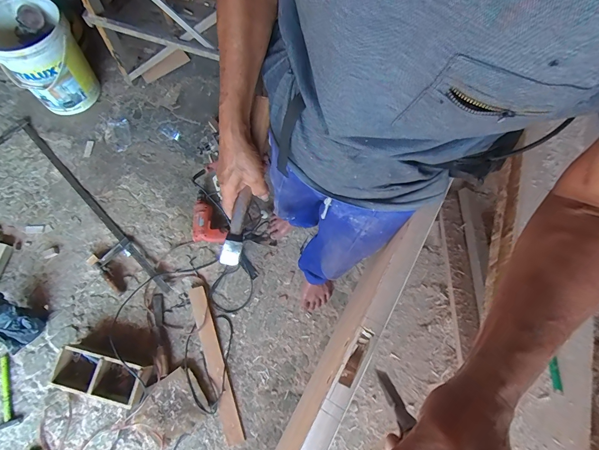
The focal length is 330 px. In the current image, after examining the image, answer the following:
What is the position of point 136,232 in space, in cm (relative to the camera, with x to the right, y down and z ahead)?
(-65.9, 3.1, 125.0)

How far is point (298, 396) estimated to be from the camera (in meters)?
1.135

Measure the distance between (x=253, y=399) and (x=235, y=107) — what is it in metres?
1.022

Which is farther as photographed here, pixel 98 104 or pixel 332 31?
pixel 98 104

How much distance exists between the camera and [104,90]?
1.434 m

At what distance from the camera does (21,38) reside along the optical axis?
1146 millimetres

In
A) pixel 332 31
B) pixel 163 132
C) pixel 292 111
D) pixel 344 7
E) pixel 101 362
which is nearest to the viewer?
pixel 344 7

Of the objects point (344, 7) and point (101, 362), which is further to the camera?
point (101, 362)

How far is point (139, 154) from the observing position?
1356mm

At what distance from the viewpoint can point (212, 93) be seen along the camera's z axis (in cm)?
147.8

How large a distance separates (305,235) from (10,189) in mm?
1250

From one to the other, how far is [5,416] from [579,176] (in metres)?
1.590

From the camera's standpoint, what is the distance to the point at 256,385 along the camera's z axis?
113.3 cm

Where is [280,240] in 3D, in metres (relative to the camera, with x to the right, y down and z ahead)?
(-0.085, 0.060, 1.291)

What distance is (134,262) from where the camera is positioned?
4.019 ft

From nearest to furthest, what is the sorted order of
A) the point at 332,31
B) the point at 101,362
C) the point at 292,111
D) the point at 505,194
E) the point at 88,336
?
the point at 332,31
the point at 292,111
the point at 505,194
the point at 101,362
the point at 88,336

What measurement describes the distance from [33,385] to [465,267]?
1507 mm

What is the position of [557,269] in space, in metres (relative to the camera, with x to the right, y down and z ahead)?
(0.216, 0.037, 0.299)

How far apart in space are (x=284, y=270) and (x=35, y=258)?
983 millimetres

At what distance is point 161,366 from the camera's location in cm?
109.3

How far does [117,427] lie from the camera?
1052 mm

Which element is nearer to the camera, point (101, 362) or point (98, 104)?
point (101, 362)

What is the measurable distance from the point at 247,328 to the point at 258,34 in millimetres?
997
